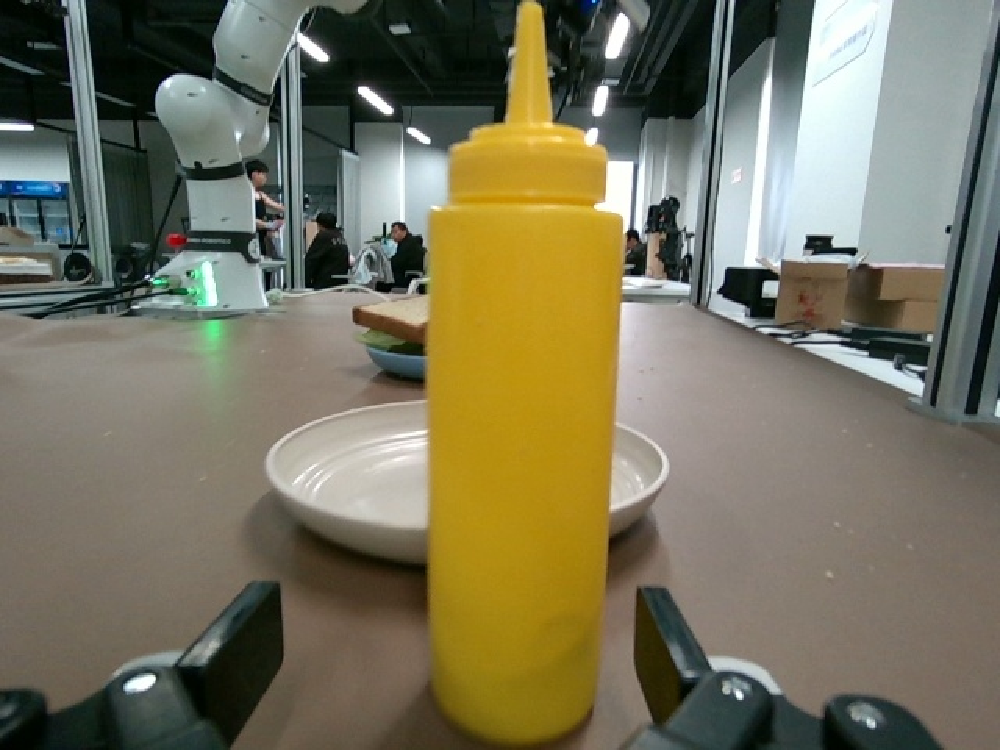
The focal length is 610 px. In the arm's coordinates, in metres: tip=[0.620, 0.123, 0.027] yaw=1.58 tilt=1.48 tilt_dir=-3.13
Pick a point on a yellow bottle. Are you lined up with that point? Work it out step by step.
Yellow bottle: pixel (525, 297)
Spot straight below the gripper: (463, 699)
Error right in the image ≈ 0.013 m
Error up in the image ≈ -0.019 m, after correcting for the viewing angle (in raw pixels, the point is above the landing spot)
Image right, in the arm's axes = (cos(yaw), sin(yaw)) = (cos(1.58), sin(1.58)) = (-0.009, 1.000)
Image up, in the arm's axes = (-sin(yaw), cos(yaw)) = (-1.000, -0.009)
Move = error right × image right + error up × image up = 0.013 × (-0.009, 1.000) + (-0.019) × (-1.000, -0.009) = (0.019, 0.013) m
Target = tip + move = (0.620, 0.123) + (0.019, 0.013) = (0.639, 0.136) m
Distance to move = √(0.019² + 0.013²) = 0.023 m
Lined up (within 0.02 m)? 0.023 ≥ 0.02, so no
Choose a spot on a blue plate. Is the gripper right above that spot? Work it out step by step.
Blue plate: pixel (408, 366)
Spot straight below the gripper: (463, 699)
Error right in the image ≈ -0.078 m
Error up in the image ≈ 0.423 m
Image right, in the arm's axes = (cos(yaw), sin(yaw)) = (cos(1.58), sin(1.58)) = (-0.009, 1.000)
Image up, in the arm's axes = (-sin(yaw), cos(yaw)) = (-1.000, -0.009)
Move = error right × image right + error up × image up = -0.078 × (-0.009, 1.000) + 0.423 × (-1.000, -0.009) = (-0.422, -0.082) m
Target = tip + move = (0.620, 0.123) + (-0.422, -0.082) = (0.198, 0.041) m
Distance to move = √((-0.422)² + (-0.082)²) = 0.430 m
Lined up (within 0.02 m)? 0.430 ≥ 0.02, so no
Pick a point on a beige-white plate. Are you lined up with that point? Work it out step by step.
Beige-white plate: pixel (349, 472)
Spot straight below the gripper: (463, 699)
Error right in the image ≈ -0.070 m
Error up in the image ≈ 0.154 m
Image right, in the arm's axes = (cos(yaw), sin(yaw)) = (cos(1.58), sin(1.58)) = (-0.009, 1.000)
Image up, in the arm's axes = (-sin(yaw), cos(yaw)) = (-1.000, -0.009)
Move = error right × image right + error up × image up = -0.070 × (-0.009, 1.000) + 0.154 × (-1.000, -0.009) = (-0.153, -0.071) m
Target = tip + move = (0.620, 0.123) + (-0.153, -0.071) = (0.467, 0.052) m
Distance to move = √((-0.153)² + (-0.071)²) = 0.169 m
Lined up (within 0.02 m)? 0.169 ≥ 0.02, so no
